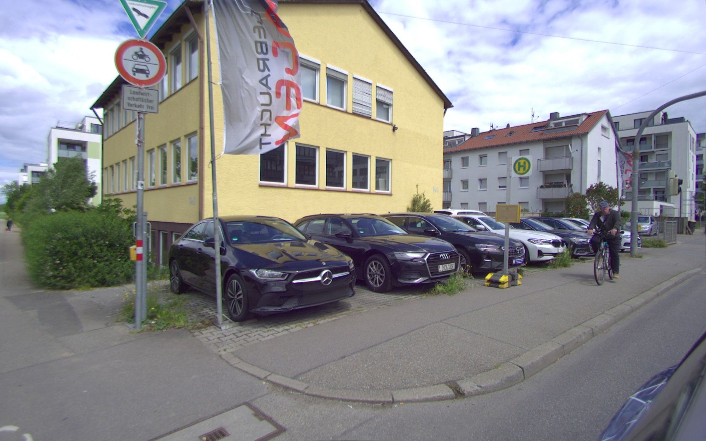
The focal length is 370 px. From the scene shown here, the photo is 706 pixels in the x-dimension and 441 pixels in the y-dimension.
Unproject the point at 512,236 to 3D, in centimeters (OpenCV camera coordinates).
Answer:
(388, 46, 861)

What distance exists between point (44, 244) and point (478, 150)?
4170 cm

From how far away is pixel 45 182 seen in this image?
1525 inches

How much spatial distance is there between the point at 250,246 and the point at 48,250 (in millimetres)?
5705

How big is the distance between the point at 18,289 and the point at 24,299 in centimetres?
170

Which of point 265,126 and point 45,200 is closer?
point 265,126

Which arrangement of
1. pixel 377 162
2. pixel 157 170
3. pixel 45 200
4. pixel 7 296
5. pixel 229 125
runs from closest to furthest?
1. pixel 229 125
2. pixel 7 296
3. pixel 157 170
4. pixel 377 162
5. pixel 45 200

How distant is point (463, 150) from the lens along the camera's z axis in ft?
144

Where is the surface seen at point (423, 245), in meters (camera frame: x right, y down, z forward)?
(1.34, 0.50, 6.54)

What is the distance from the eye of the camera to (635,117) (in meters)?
60.8

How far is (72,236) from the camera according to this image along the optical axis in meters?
7.91

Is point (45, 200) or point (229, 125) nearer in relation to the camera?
point (229, 125)

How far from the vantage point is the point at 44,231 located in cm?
789

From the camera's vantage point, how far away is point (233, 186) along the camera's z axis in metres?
12.4

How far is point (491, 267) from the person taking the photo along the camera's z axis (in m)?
8.03

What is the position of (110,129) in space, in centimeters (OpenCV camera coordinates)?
(-1429, -501, 2191)

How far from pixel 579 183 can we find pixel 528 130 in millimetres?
8745

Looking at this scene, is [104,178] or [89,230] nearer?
[89,230]

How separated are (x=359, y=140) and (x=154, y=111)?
40.2ft

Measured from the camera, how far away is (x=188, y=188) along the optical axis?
41.6 ft

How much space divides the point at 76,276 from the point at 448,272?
25.6ft

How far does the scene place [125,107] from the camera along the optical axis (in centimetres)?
468

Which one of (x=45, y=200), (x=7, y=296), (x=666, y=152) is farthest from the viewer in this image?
(x=666, y=152)
